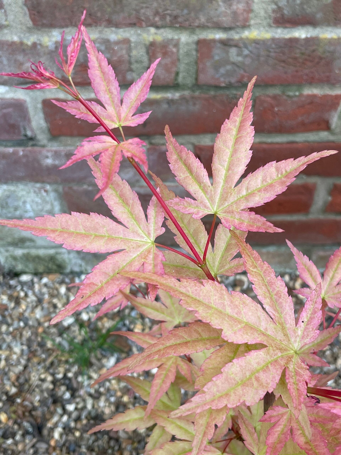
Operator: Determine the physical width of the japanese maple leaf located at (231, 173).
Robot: ~0.079 m
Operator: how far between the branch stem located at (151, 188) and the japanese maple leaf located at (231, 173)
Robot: ~0.045 m
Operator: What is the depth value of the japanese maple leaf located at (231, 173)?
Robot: ~0.251 m
